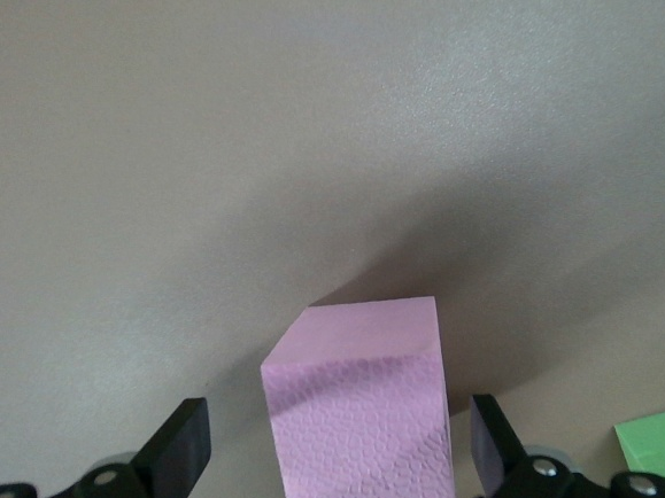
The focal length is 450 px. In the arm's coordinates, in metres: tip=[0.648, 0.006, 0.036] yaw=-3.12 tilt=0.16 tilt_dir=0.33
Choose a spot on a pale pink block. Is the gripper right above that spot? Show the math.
Pale pink block: at (357, 423)
Going straight down, the gripper lands at: (340, 402)
Error right in the image: about 0.010 m
Error up in the image: about 0.004 m
Image right, in the arm's axes = (cos(yaw), sin(yaw)) = (cos(-3.12), sin(-3.12)) = (-1.000, -0.022)
Image up, in the arm's axes = (-sin(yaw), cos(yaw)) = (0.022, -1.000)
Move = error right * image right + error up * image up = 0.010 * (-1.000, -0.022) + 0.004 * (0.022, -1.000) = (-0.010, -0.004) m
Goal = tip + move = (0.648, 0.006) + (-0.010, -0.004) = (0.638, 0.002) m
Length of the move = sqrt((-0.010)^2 + (-0.004)^2) = 0.011 m
Lined up (within 0.02 m)? 0.011 < 0.02, so yes
